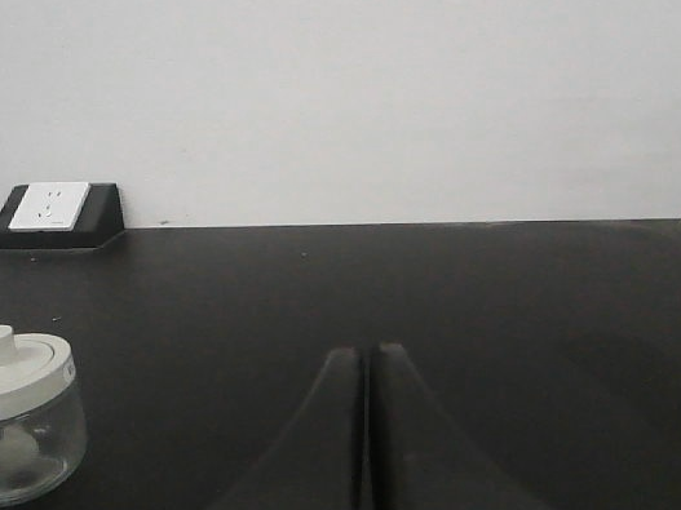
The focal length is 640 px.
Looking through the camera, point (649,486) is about 38.6 cm away.
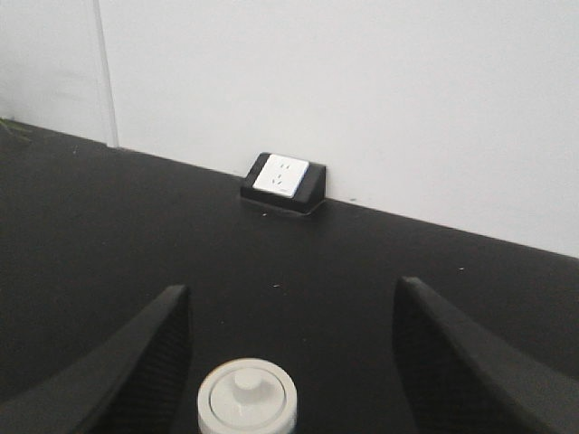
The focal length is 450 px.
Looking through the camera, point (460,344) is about 8.3 cm away.
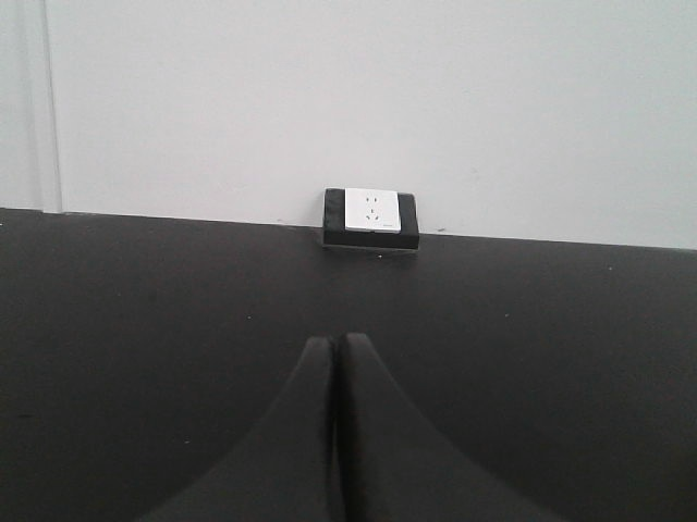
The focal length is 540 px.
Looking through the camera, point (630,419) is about 45.3 cm away.
